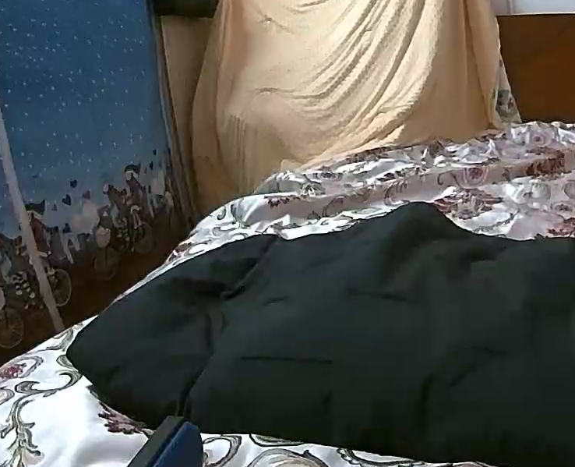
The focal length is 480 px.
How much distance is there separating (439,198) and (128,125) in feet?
3.160

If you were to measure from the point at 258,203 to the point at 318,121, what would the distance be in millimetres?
736

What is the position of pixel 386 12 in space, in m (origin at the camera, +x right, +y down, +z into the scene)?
(0.337, -0.856, 1.679)

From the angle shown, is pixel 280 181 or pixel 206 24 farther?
pixel 206 24

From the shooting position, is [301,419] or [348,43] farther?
[348,43]

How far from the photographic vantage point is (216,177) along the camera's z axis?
181.0cm

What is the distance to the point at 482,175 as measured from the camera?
105.2cm

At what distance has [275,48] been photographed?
177.9cm

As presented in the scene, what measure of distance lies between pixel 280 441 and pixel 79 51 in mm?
1301

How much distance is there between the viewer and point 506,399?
24.7cm

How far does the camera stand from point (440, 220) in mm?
479

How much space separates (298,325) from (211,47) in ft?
5.572

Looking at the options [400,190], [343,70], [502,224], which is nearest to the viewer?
[502,224]

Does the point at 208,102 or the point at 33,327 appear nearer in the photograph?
the point at 33,327

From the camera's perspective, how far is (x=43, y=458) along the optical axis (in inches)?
10.73

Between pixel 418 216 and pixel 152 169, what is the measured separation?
3.914ft

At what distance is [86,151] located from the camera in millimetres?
1251

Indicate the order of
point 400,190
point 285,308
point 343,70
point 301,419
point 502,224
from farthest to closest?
point 343,70 > point 400,190 > point 502,224 > point 285,308 > point 301,419

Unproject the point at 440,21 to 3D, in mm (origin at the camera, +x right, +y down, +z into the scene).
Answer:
(538, -823, 1632)

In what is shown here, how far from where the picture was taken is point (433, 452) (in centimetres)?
25.4

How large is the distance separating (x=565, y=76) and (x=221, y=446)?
197.2cm

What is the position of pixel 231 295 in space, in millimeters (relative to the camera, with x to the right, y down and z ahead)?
(-55, 59, 462)

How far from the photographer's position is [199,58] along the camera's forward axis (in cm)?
183.0
